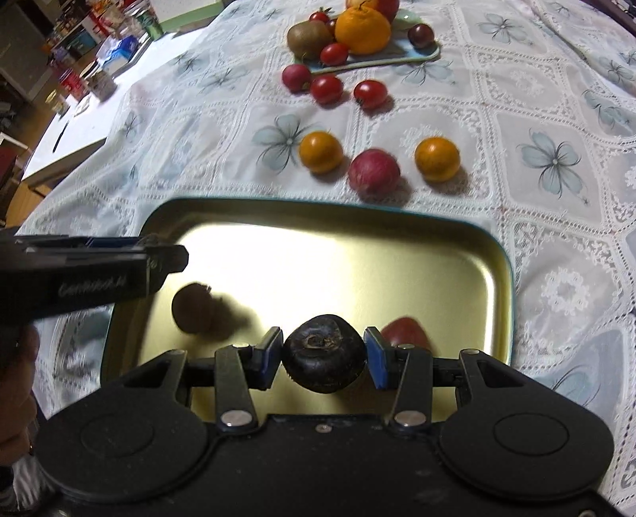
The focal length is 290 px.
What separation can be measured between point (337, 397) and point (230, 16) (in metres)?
0.776

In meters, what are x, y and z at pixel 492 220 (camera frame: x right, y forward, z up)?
(0.135, 0.213, 0.032)

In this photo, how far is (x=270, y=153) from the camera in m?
0.274

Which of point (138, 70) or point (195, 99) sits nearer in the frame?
point (195, 99)

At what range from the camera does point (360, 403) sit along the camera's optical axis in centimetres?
19.3

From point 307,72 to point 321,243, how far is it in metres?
0.213

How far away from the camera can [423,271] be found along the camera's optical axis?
215 millimetres

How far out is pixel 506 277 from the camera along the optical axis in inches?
7.04

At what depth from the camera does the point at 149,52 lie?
72.1 centimetres

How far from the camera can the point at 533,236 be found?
7.90 inches

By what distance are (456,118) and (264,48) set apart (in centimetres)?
29.8

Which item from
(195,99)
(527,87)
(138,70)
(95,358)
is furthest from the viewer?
(138,70)

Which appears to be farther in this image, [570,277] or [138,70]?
[138,70]

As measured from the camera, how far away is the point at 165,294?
253 mm

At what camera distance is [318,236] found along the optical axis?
0.241m

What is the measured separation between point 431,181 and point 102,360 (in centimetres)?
33.4

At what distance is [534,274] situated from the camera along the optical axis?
196mm

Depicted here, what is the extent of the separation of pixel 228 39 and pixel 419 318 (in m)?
0.578

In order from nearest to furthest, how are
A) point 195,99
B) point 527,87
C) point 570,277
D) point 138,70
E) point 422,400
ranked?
point 422,400, point 570,277, point 527,87, point 195,99, point 138,70

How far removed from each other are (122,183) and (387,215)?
0.392 metres

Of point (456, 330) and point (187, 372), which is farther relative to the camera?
point (456, 330)

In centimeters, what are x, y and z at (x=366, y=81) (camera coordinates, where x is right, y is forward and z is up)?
(4.2, 26.4, 18.4)

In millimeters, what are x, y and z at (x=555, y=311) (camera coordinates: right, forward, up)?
(183, 181, -41)
